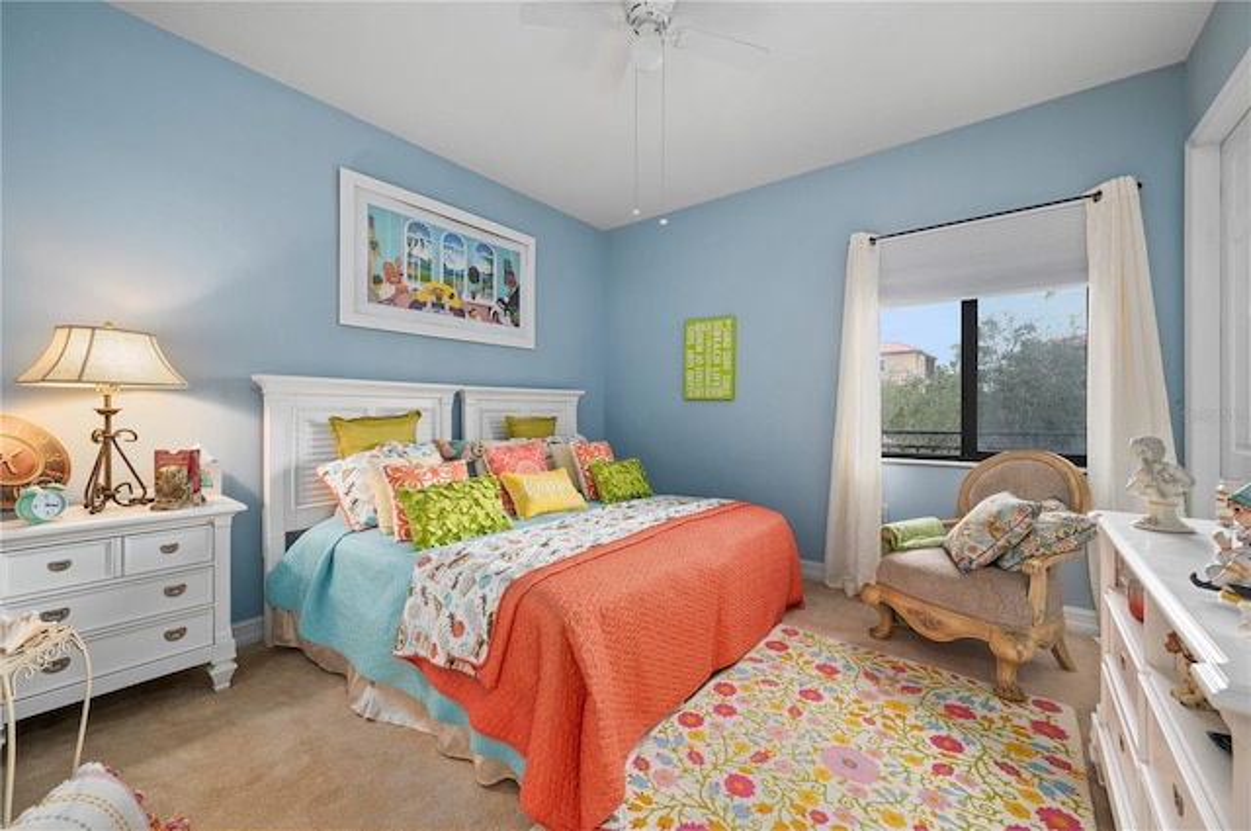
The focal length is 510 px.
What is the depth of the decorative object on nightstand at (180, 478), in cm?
206.2
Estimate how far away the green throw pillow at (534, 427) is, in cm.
367.2
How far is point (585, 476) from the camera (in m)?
3.275
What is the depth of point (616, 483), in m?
3.186
